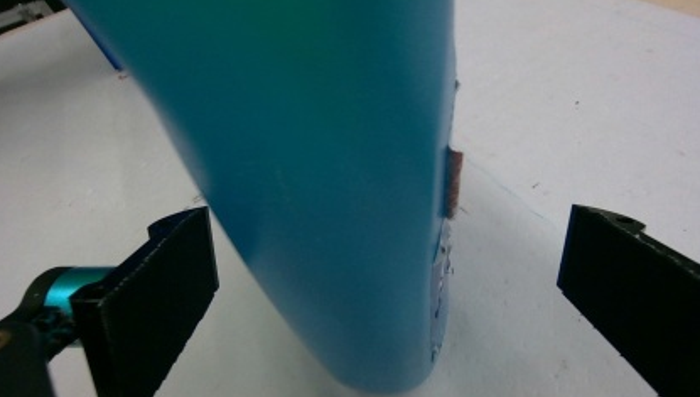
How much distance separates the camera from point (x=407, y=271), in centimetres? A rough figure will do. About 7 cm.
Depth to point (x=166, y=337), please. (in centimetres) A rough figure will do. About 7 cm.
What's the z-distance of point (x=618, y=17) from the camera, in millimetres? About 261 mm.
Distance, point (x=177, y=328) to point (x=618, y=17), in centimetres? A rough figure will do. About 33 cm.
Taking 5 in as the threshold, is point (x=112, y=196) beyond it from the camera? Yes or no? Yes.
